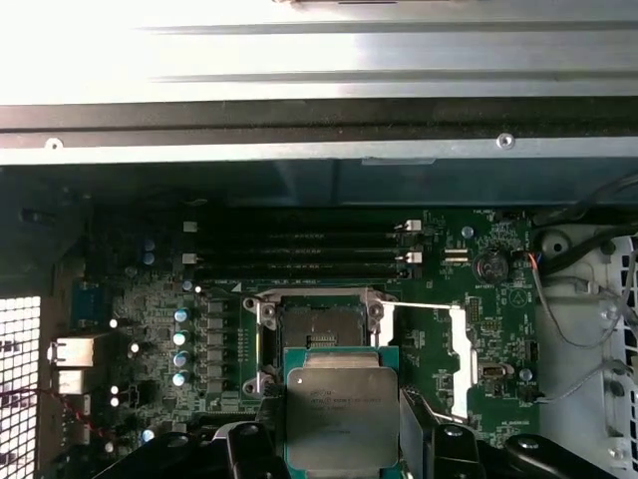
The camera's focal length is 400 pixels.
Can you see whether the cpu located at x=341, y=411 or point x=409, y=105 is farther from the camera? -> the cpu located at x=341, y=411
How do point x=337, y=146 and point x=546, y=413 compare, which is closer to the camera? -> point x=337, y=146
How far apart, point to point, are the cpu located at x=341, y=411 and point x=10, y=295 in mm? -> 185 mm
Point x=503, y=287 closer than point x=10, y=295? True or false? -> false
